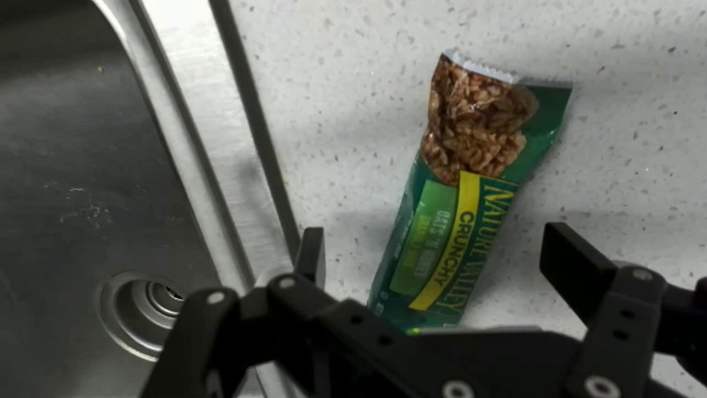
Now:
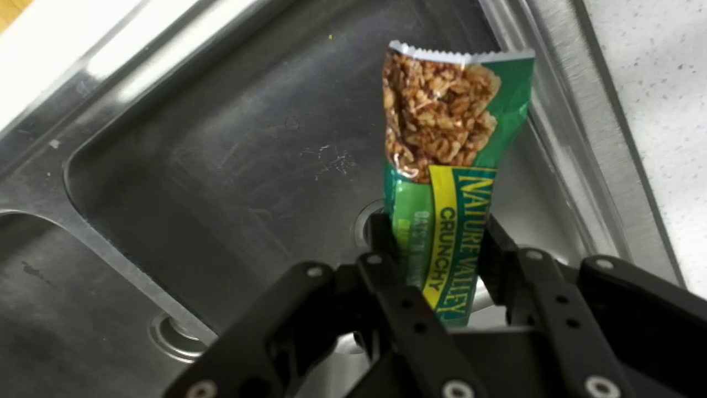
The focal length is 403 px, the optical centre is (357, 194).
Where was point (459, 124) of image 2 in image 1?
moved
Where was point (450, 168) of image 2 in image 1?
moved
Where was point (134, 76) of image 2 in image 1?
out of view
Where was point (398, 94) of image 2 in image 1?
moved
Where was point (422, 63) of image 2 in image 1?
moved
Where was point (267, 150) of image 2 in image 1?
[3, 166]
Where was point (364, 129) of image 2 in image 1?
[127, 187]
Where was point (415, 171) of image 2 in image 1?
moved
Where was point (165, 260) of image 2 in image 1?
out of view
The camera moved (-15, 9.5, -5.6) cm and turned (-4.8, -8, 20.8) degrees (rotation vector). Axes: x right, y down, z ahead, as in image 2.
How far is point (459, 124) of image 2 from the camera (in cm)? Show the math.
Same point in image 1: it moved, so can't triangulate
Estimated depth ~ 12.6 cm
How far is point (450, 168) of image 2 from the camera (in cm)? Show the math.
Same point in image 1: it moved, so can't triangulate
Estimated depth ~ 13.2 cm
